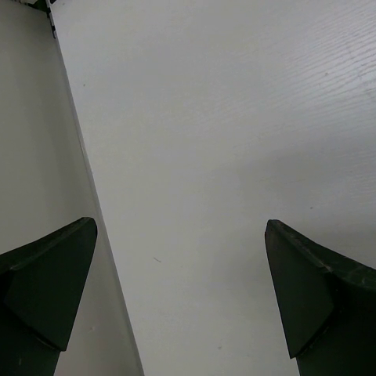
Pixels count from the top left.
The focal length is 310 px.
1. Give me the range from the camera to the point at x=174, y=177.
approx. 38.5 cm
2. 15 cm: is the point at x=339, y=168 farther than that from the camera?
yes
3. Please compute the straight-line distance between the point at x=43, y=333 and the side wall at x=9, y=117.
approx. 43.9 cm
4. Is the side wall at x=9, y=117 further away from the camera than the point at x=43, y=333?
yes
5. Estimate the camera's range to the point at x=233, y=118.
approx. 33.0 cm
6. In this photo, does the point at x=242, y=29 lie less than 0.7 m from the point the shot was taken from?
yes
